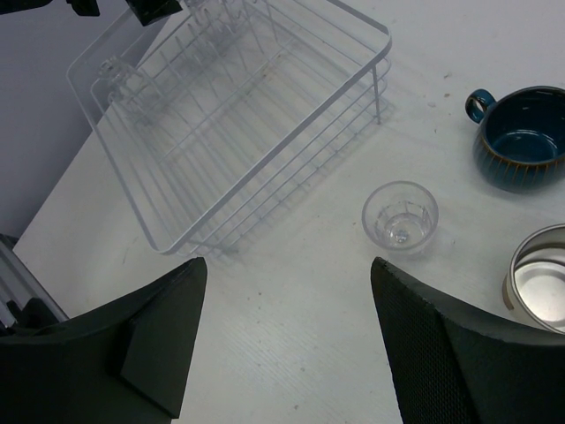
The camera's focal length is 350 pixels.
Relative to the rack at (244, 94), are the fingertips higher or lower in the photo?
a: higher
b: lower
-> b
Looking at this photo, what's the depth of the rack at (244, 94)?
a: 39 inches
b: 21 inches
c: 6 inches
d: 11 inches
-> b
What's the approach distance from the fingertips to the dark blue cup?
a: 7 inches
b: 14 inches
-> a
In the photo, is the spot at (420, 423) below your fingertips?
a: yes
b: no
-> a
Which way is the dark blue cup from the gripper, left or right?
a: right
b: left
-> a
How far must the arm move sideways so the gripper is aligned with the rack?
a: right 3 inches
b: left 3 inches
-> b
